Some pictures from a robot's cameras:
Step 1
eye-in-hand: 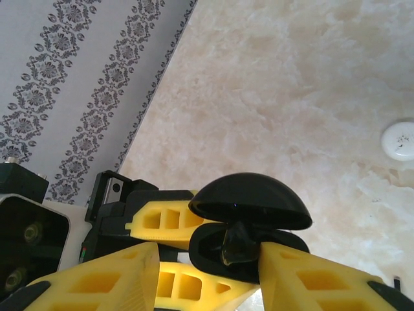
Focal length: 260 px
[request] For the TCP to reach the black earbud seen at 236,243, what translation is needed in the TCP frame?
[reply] 1.1 centimetres right, 0.2 centimetres up and 0.3 centimetres forward, relative to the hand.
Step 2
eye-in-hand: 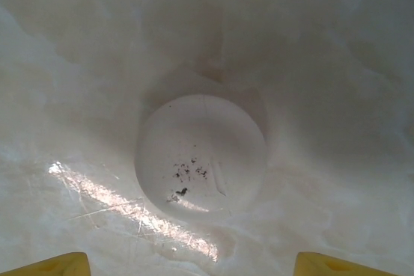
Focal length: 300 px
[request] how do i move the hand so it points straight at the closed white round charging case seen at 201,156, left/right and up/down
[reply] You'd go 0.3 centimetres right and 2.8 centimetres up.
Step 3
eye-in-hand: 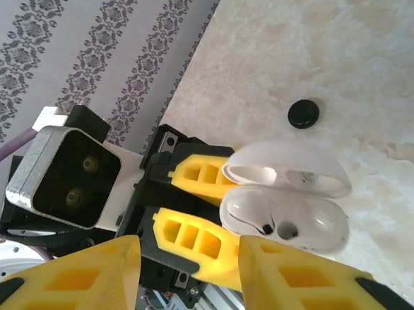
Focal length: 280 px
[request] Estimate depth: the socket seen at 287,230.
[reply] Approximately 10.7 centimetres.
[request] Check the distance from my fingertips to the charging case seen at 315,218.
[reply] 4.9 centimetres.
